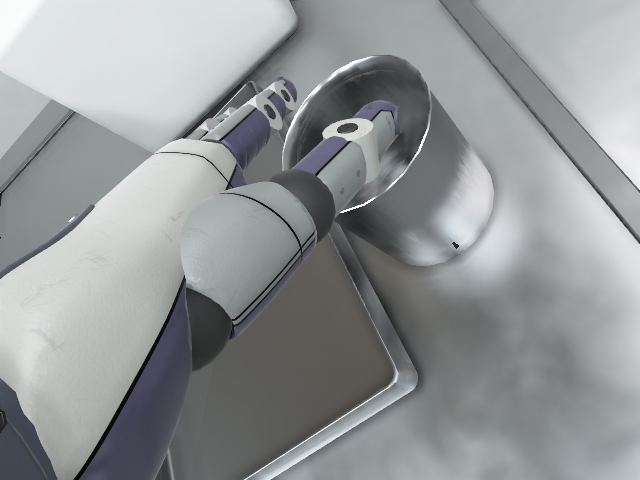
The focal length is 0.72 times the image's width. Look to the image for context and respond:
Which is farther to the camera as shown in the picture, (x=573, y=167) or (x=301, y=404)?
(x=301, y=404)

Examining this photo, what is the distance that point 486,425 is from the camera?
11.29 inches

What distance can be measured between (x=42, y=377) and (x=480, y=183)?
290 millimetres

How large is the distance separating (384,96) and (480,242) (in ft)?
0.399

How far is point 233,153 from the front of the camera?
145mm

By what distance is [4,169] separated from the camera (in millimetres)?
1020

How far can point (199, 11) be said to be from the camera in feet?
1.578

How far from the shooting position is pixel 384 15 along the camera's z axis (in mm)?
459

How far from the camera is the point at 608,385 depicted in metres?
0.257

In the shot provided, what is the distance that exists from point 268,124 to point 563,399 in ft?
0.752

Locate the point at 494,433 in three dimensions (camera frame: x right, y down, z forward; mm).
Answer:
(106, 118, 283)

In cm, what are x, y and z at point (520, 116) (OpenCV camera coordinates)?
(14.7, -9.0, 33.9)

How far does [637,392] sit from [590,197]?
0.117 m

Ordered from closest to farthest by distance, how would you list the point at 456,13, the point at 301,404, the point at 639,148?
the point at 639,148, the point at 301,404, the point at 456,13

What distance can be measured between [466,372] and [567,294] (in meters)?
0.080

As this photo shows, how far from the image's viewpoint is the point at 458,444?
293mm

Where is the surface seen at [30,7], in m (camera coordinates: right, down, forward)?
(-0.272, -0.219, 0.436)

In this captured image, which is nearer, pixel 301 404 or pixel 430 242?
pixel 430 242

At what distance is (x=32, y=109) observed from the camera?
1.099m

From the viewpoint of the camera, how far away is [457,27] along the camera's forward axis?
40.0 centimetres

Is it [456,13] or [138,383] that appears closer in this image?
[138,383]

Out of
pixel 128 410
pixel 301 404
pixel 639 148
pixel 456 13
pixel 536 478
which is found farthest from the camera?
pixel 456 13

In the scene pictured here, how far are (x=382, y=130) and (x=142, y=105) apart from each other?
1.552ft
